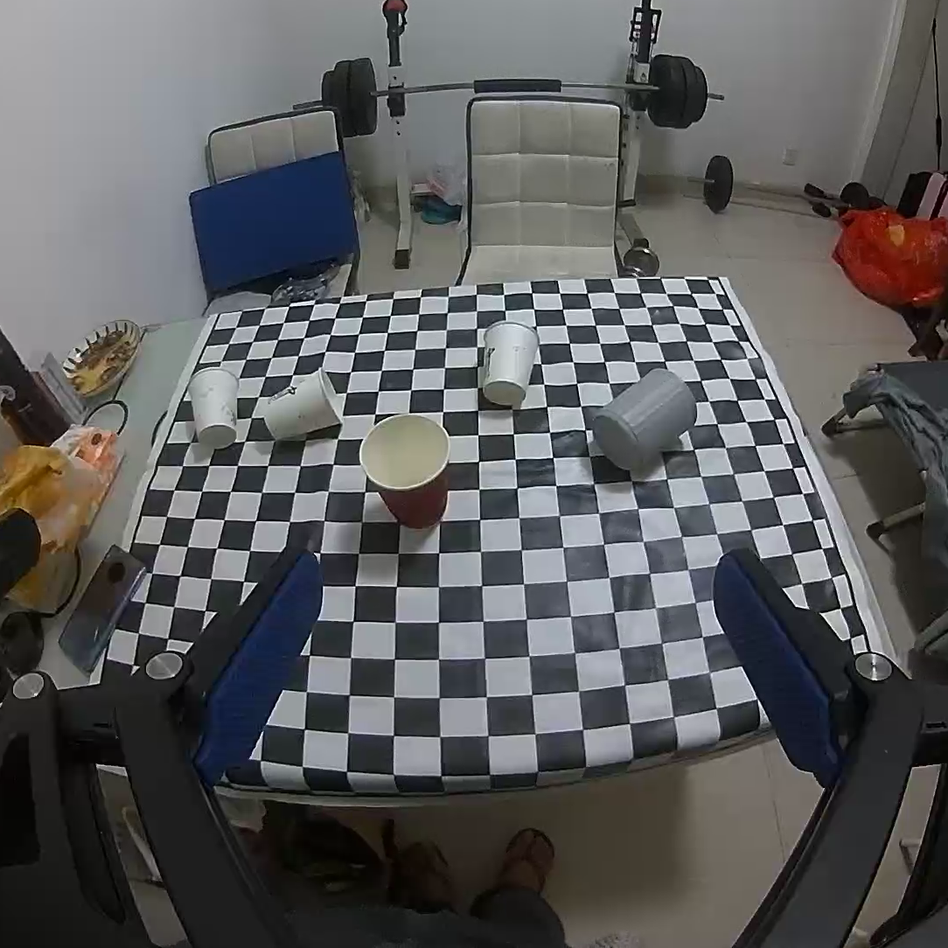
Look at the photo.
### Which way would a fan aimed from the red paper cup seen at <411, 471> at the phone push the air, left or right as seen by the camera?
left

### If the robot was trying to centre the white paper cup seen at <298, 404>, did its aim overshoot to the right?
yes

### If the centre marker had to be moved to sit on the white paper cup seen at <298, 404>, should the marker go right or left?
left

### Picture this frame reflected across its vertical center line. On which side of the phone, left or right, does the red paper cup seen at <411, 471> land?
left

